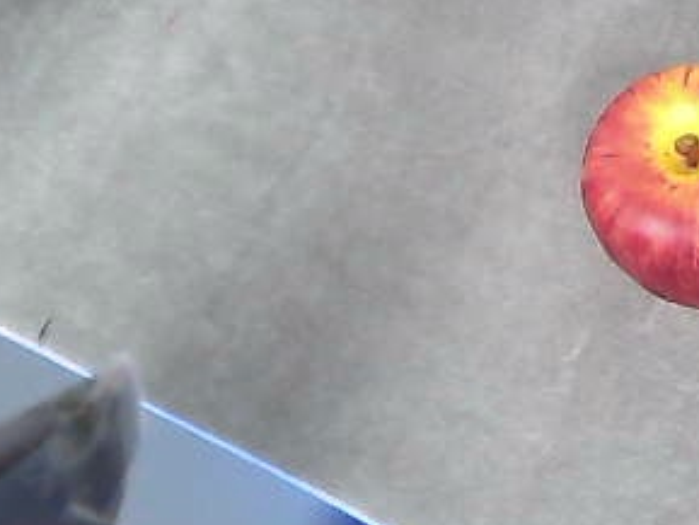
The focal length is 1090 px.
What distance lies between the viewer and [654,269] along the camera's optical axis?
0.990 ft

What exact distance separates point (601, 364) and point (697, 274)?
0.233ft

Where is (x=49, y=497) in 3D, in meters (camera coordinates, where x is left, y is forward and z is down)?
(0.029, 0.115, 0.023)

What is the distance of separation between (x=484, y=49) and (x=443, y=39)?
0.061 ft

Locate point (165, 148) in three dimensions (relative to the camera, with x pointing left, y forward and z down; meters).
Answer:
(0.076, 0.473, -0.048)

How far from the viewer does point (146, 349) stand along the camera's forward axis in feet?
1.46

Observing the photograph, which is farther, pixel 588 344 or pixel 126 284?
pixel 126 284

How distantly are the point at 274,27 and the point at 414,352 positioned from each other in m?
0.16

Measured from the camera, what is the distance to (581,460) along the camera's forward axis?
13.86 inches

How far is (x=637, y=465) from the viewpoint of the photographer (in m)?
0.34

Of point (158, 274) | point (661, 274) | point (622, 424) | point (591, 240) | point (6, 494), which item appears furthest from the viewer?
point (158, 274)

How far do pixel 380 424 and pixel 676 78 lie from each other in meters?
0.16

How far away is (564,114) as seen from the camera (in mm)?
390

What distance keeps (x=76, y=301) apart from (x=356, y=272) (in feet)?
0.41

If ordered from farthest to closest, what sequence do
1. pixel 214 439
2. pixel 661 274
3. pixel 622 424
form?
pixel 214 439, pixel 622 424, pixel 661 274

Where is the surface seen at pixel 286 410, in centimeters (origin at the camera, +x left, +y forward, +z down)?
(2.2, 40.9, 5.3)

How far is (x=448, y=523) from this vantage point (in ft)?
1.20

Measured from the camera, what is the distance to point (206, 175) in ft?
1.50

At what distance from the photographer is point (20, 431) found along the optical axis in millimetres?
116

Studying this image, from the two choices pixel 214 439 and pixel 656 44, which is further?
pixel 214 439

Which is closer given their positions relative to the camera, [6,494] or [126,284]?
[6,494]

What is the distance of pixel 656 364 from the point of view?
1.144 feet

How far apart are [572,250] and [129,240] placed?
190 millimetres
